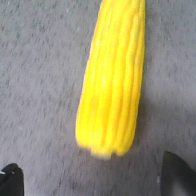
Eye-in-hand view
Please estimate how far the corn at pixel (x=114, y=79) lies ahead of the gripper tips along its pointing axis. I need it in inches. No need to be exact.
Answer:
4 in in the pointing direction.
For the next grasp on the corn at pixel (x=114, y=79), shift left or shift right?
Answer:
Pretty sure it's right.
